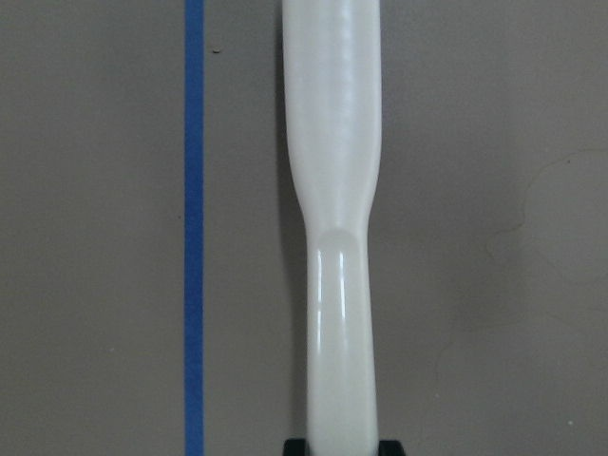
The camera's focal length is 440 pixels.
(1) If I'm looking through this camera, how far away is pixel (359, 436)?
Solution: Approx. 0.162 m.
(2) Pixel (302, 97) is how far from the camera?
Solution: Approx. 0.193 m.
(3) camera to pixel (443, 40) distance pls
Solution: Approx. 0.232 m.
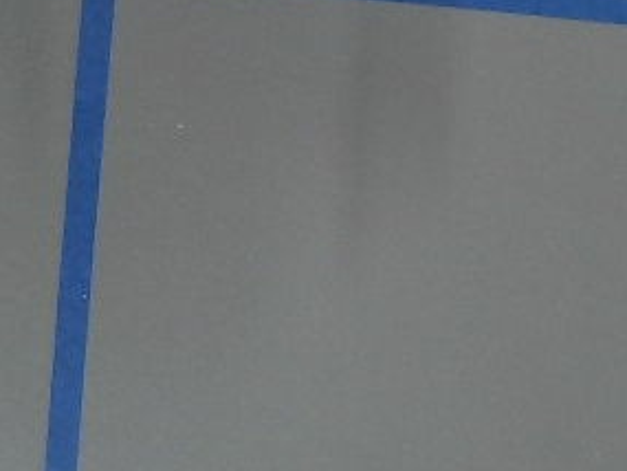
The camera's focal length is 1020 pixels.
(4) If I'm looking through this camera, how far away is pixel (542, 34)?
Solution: Approx. 0.333 m.
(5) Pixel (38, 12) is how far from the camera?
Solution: Approx. 0.297 m.
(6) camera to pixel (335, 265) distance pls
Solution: Approx. 0.322 m.
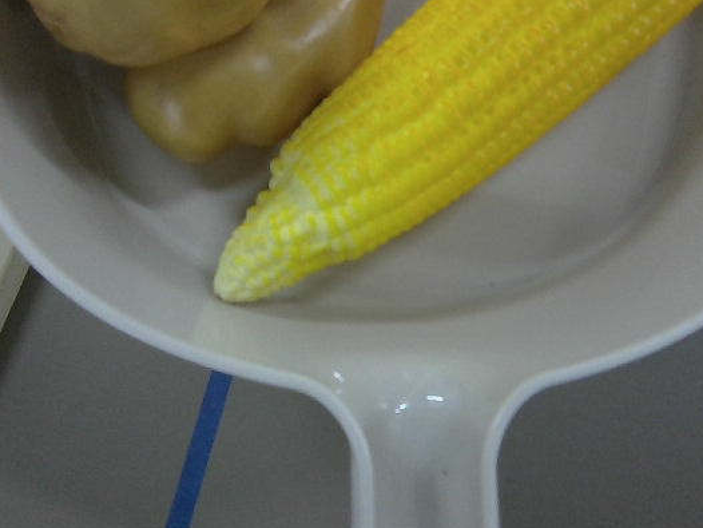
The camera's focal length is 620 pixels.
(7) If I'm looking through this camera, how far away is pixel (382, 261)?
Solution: Approx. 0.180 m.
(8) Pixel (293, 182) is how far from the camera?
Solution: Approx. 0.155 m.
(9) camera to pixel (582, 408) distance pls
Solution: Approx. 0.270 m.
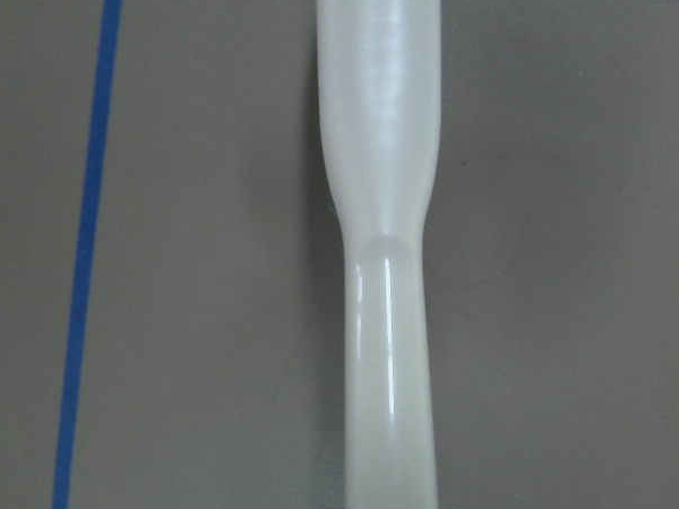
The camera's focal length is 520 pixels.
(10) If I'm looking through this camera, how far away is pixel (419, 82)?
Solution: Approx. 0.187 m.
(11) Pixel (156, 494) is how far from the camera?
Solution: Approx. 0.312 m.
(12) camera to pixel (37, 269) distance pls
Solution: Approx. 0.303 m.
